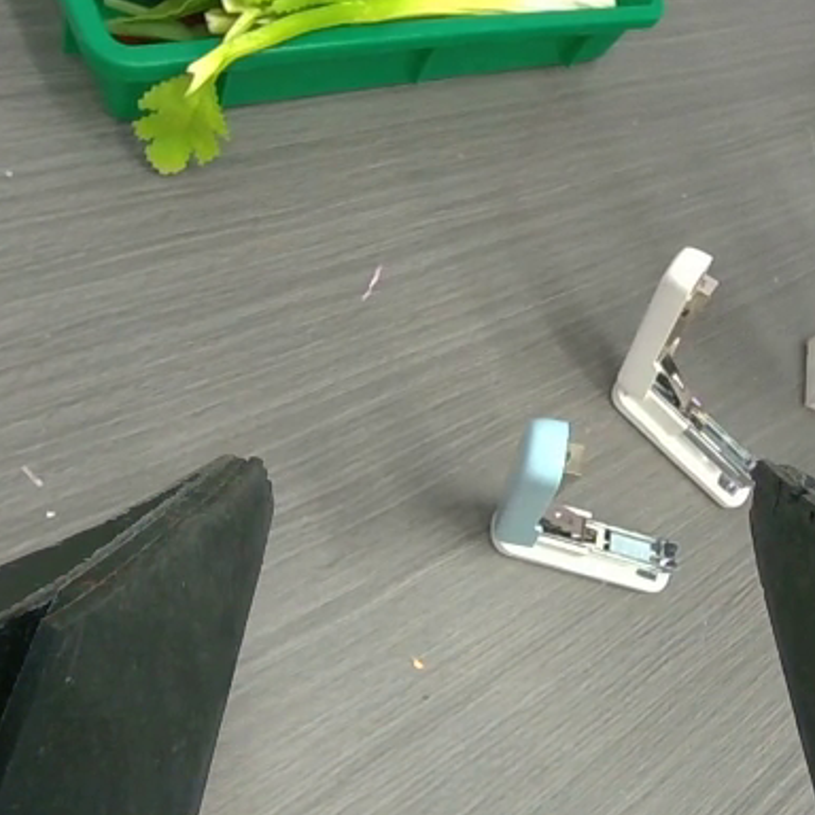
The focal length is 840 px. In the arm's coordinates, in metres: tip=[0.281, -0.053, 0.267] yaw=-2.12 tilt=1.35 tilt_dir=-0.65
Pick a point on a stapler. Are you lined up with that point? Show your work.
Stapler: pixel (540, 531)
Where the gripper would land, going straight down: (257, 653)
Offset right in the image ≈ 0.113 m
Offset up in the image ≈ 0.056 m
Image right, in the arm's axes = (cos(yaw), sin(yaw)) = (cos(-2.12), sin(-2.12)) = (-0.522, -0.853)
Image up, in the arm's axes = (-sin(yaw), cos(yaw)) = (0.853, -0.522)
Move = offset right × image right + offset up × image up = 0.113 × (-0.522, -0.853) + 0.056 × (0.853, -0.522) = (-0.011, -0.126) m
Target = tip + move = (0.281, -0.053) + (-0.011, -0.126) = (0.270, -0.179) m
Length of the move = √((-0.011)² + (-0.126)²) = 0.126 m
Lined up (within 0.02 m)? 0.126 ≥ 0.02, so no
